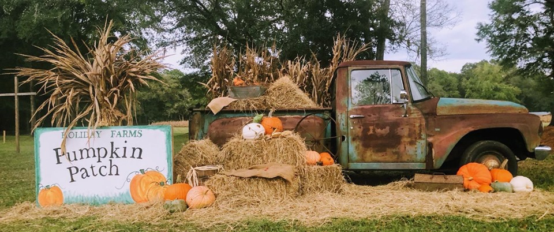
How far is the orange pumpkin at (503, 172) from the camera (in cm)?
486.3
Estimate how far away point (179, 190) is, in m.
4.344
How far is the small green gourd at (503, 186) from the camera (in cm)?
469.1
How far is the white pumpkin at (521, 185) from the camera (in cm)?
469.1
